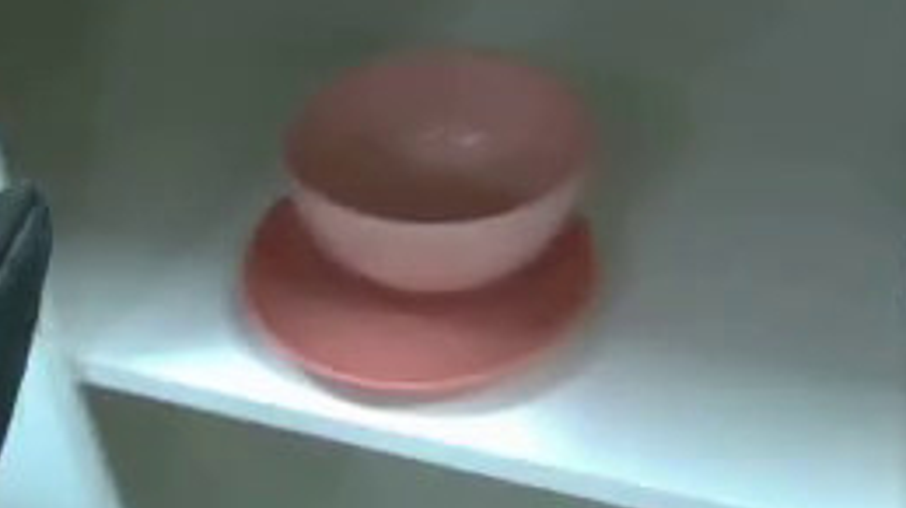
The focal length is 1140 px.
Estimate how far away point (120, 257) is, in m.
0.555
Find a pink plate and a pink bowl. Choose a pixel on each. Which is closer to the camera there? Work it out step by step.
Pink plate: pixel (372, 338), depth ≈ 49.3 cm
Pink bowl: pixel (435, 145), depth ≈ 55.3 cm
Compare the depths: 49.3 < 55.3
Answer: pink plate
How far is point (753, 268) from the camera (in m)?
0.517
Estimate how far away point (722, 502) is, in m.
0.439
